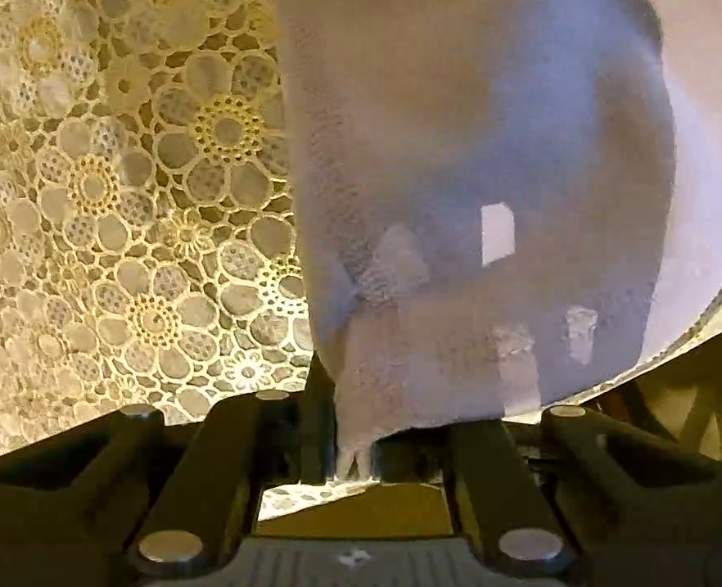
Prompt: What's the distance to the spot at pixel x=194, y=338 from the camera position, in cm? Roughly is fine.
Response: 22 cm

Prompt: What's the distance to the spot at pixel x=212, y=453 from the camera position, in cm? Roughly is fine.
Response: 8 cm

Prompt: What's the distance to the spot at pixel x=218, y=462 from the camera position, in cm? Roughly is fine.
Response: 8 cm

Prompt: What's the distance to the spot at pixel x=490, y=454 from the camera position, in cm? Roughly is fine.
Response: 8 cm

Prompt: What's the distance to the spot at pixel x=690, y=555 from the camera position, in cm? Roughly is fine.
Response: 6 cm

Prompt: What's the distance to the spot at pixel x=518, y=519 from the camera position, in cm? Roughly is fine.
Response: 7 cm

